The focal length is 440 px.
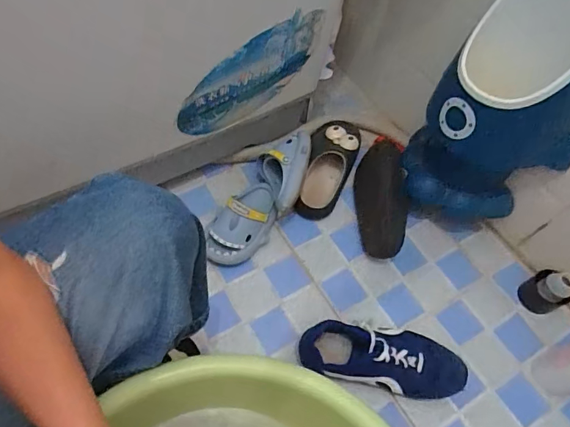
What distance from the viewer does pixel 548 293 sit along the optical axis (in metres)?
0.82

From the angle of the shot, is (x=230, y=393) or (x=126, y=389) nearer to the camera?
(x=126, y=389)

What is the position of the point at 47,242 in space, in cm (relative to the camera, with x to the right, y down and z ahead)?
(-21.3, 2.6, 37.5)

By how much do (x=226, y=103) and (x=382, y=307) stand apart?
462 millimetres

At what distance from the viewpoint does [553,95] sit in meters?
0.63

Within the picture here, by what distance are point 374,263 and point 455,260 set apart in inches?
6.64

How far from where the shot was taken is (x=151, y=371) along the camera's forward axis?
1.377 feet

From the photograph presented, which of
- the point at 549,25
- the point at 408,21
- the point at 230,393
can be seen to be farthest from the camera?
the point at 408,21

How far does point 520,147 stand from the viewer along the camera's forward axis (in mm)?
746

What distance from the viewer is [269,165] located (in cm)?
85.7

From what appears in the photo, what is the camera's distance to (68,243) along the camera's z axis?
372 mm

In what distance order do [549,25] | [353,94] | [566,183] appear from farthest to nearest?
[353,94] > [566,183] > [549,25]

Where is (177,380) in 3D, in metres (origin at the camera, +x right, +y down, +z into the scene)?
(-0.106, 0.164, 0.422)

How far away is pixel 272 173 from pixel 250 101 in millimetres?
157

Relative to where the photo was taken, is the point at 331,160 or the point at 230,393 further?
the point at 331,160

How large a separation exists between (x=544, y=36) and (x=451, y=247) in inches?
15.69

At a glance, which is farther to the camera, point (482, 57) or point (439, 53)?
point (439, 53)

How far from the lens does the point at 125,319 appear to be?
379mm

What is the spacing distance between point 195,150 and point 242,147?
0.12 metres

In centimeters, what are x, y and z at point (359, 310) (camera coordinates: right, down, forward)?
(13.4, 17.7, 80.7)

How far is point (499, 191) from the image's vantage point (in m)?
0.85

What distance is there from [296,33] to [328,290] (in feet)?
1.49

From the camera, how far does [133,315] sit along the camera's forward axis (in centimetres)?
37.9
